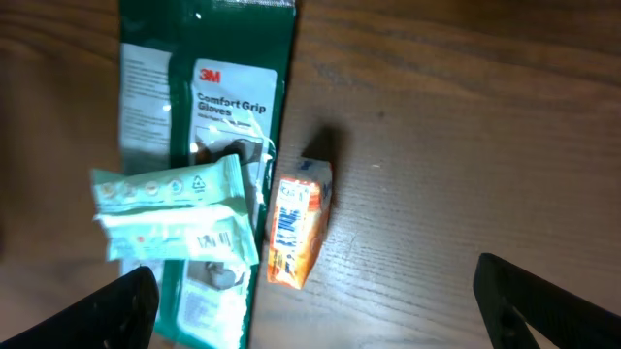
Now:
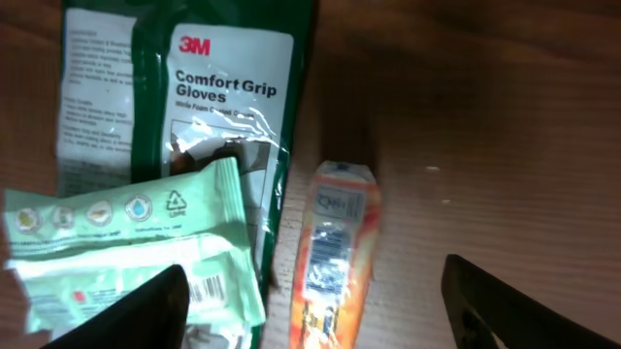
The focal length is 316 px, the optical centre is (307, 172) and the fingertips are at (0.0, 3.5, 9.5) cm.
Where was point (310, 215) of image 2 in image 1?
[278, 199]
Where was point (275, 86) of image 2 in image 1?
[264, 106]
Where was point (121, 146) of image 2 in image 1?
[162, 141]
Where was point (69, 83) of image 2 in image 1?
[127, 97]
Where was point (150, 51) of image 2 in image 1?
[180, 78]
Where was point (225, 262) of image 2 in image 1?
[231, 222]
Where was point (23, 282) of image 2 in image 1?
[106, 229]
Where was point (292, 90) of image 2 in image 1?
[276, 108]
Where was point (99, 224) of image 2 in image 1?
[151, 195]
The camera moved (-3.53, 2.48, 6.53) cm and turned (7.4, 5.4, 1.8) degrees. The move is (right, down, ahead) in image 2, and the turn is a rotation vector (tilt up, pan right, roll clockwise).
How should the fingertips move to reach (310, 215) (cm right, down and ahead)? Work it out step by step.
Match in image 1: (278, 199)
Lens distortion: small
Corrected for the turn = (278, 199) rotated by (-7.4, -5.4, -1.8) degrees = (248, 243)
Disparity in x = 248 − 310 = -62 px
Pixels from centre = 248 − 307 = -59 px
Depth = (focal length × move right − pixels from centre × move ahead) / disparity = (316 × (-3.53) − (-59) × 6.53) / (-62) = (-1115.48 − (-385.27)) / (-62) = -730.21 / (-62) = 11.8 cm
Right of the camera = (x − centre x) × depth / focal length = (310 − 307) × 11.8 / 316 = 0.1 cm
Down from the camera = (y − centre y) × depth / focal length = (215 − 172) × 11.8 / 316 = 1.6 cm
Offset = (right, down, depth) − fingertips = (0.1, 1.6, 11.8) − (0.0, 3.5, 9.5) = (0.1, -1.9, 2.3) cm
Between the fingers? no
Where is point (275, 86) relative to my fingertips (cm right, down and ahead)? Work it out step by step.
Match in image 1: (264, 106)
Lens distortion: small
Corrected for the turn = (264, 106) rotated by (-7.4, -5.4, -1.8) degrees = (233, 149)
Disparity in y = 149 − 86 = 63 px
Pixels from centre = 149 − 172 = -23 px
Depth = (focal length × move down − pixels from centre × move ahead) / disparity = (316 × 2.48 − (-23) × 6.53) / 63 = (783.68 − (-150.19)) / 63 = 933.87 / 63 = 14.8 cm
Right of the camera = (x − centre x) × depth / focal length = (275 − 307) × 14.8 / 316 = -1.5 cm
Down from the camera = (y − centre y) × depth / focal length = (86 − 172) × 14.8 / 316 = -4.0 cm
Offset = (right, down, depth) − fingertips = (-1.5, -4.0, 14.8) − (0.0, 3.5, 9.5) = (-1.5, -7.5, 5.3) cm
Between the fingers? no
